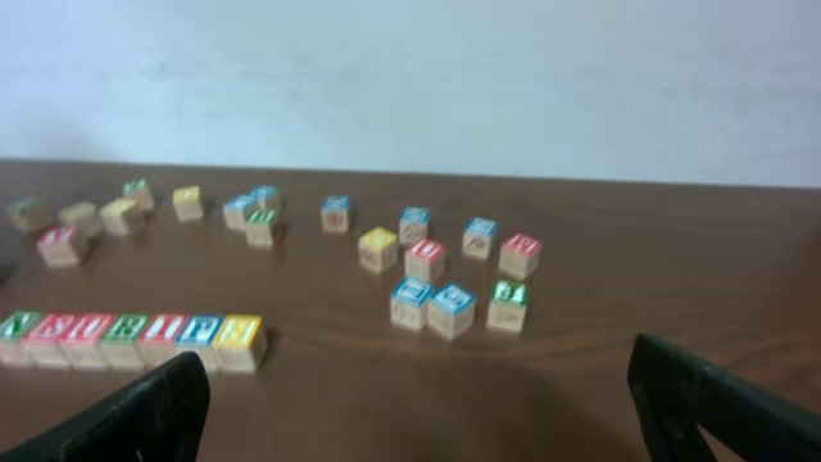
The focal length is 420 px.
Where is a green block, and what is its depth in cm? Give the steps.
Location: (508, 290)
Edges: (494, 288), (528, 297)
Span in pixels = sqrt((528 - 494)^2 + (297 - 288)^2) = 35 px
Physical span ≈ 2.9 cm
Distance from the camera = focal length * physical span / span in pixels = 420 * 2.9 / 35 = 34.8 cm
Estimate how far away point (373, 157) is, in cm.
63.4
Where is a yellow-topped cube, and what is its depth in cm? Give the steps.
Location: (377, 243)
Edges: (378, 227), (378, 271)
Span in pixels = 271 - 227 = 44 px
Physical span ≈ 4.6 cm
Distance from the camera = focal length * physical span / span in pixels = 420 * 4.6 / 44 = 43.9 cm
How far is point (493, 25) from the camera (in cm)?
52.8
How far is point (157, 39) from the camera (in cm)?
57.0
